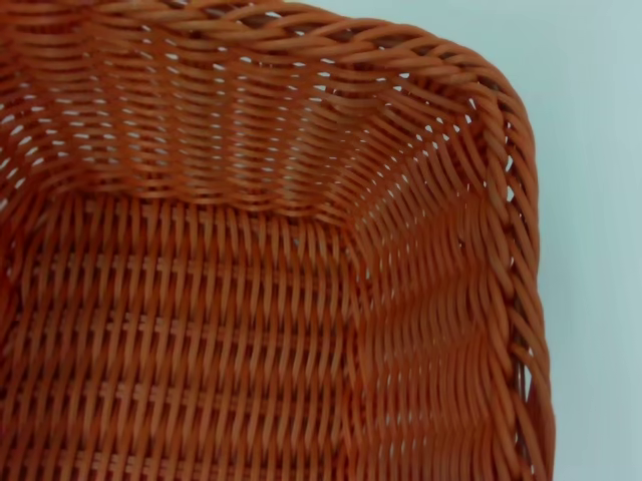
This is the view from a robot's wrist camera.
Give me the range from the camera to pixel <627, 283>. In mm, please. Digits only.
299
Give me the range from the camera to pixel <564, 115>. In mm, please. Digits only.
323
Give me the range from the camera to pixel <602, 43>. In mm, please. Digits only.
342
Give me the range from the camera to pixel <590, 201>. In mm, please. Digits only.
310
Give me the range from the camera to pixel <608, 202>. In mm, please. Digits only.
311
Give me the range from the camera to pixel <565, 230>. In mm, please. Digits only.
302
